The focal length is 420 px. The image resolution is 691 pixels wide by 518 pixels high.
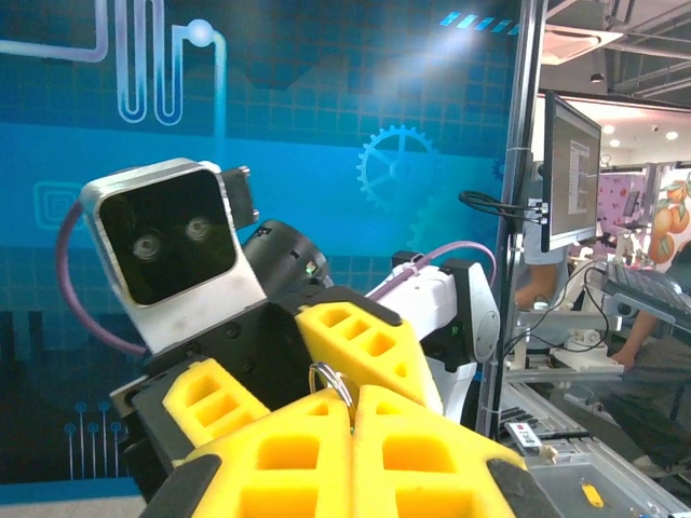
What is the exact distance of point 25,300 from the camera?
0.676m

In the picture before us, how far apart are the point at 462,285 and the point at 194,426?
0.322 meters

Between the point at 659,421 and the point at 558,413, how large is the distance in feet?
3.960

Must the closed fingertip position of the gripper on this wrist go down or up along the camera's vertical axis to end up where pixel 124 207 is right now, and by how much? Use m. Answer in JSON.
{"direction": "up", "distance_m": 0.051}

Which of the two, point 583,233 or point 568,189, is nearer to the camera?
point 568,189

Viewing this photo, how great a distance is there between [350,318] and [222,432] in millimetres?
56

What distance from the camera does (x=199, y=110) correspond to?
0.670 meters

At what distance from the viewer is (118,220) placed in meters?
0.136

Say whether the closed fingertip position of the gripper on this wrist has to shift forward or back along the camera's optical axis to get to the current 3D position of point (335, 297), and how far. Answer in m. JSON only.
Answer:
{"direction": "forward", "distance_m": 0.068}

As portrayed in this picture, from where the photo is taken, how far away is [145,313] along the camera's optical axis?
5.83 inches

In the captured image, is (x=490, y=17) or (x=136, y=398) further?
(x=490, y=17)

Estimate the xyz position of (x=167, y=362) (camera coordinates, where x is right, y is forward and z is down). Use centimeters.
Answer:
(-6.2, 14.6, 3.6)

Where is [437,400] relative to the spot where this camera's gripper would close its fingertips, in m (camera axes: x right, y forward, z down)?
(0.023, 0.019, 0.004)

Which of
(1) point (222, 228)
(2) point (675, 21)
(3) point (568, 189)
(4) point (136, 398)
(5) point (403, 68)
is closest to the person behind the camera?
(4) point (136, 398)

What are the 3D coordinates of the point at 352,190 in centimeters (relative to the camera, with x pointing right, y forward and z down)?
(1.2, 73.6, -11.9)

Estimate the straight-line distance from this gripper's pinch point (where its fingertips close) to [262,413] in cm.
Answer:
3.1

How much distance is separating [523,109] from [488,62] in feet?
0.342

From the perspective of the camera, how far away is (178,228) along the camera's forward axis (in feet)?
0.485

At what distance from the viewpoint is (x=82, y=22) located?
24.40 inches

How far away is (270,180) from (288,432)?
0.668 m

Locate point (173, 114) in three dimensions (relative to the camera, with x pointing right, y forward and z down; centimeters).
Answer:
(-27.4, 66.4, -22.8)

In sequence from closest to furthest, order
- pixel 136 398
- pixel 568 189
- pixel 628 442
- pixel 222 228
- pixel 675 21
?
pixel 136 398, pixel 222 228, pixel 568 189, pixel 628 442, pixel 675 21

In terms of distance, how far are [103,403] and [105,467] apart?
0.123 m

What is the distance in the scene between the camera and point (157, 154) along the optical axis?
670 mm

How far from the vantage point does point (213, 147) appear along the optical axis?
683mm

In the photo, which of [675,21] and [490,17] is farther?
[675,21]

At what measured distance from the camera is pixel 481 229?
2.586 feet
